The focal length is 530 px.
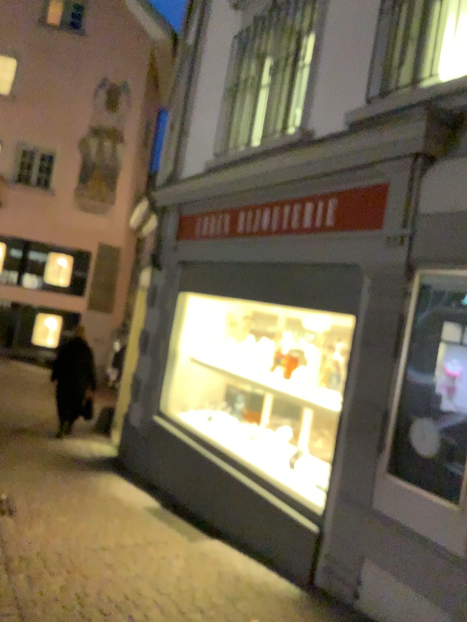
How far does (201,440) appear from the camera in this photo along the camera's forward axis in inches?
191

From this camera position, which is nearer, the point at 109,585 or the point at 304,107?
the point at 109,585

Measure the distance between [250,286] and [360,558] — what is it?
2206 millimetres

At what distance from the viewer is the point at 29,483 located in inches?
176

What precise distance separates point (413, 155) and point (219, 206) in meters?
2.33

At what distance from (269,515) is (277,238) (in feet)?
6.58

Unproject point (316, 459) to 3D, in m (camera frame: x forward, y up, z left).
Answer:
(4.16, -1.23, -0.66)

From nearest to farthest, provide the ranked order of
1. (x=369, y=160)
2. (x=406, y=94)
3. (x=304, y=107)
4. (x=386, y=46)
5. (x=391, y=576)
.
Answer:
(x=391, y=576) → (x=406, y=94) → (x=369, y=160) → (x=386, y=46) → (x=304, y=107)

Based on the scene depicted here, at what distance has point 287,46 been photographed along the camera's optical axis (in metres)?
4.38

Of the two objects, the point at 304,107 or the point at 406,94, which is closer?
the point at 406,94

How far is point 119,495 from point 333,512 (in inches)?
90.1

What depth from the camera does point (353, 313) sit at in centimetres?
330

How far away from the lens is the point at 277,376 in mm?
4895

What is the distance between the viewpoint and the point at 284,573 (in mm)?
3338

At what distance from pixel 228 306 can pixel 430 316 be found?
84.3 inches

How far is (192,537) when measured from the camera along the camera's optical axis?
3.85m

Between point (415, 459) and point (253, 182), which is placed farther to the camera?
point (253, 182)

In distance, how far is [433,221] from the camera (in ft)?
9.14

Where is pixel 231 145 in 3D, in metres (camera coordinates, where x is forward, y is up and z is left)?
(4.62, 1.39, 0.01)

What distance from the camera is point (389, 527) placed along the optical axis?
276 centimetres

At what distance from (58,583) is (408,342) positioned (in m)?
2.29

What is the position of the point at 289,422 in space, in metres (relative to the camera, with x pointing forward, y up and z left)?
(4.55, -1.03, -0.49)

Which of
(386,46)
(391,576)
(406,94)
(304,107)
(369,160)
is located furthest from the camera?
(304,107)
